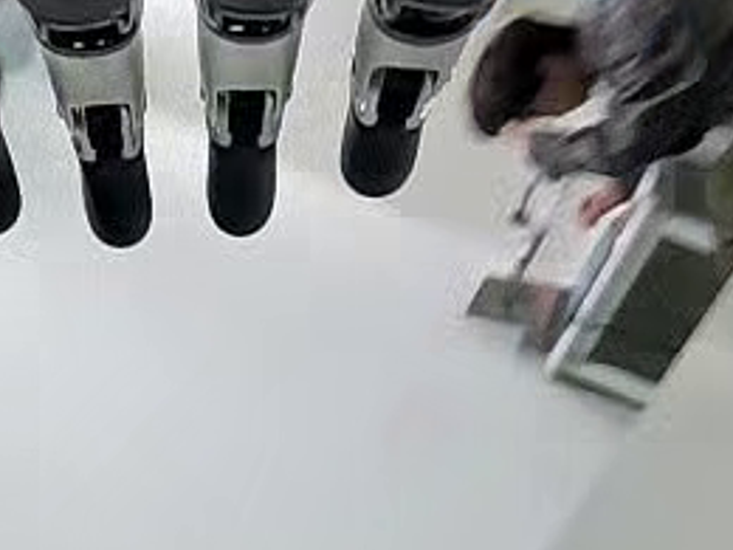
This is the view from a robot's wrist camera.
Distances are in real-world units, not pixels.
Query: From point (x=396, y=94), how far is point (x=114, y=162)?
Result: Somewhere around 5.4 centimetres.
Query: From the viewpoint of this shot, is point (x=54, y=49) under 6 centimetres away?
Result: nope
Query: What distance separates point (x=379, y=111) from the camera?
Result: 17.3 centimetres, roughly.
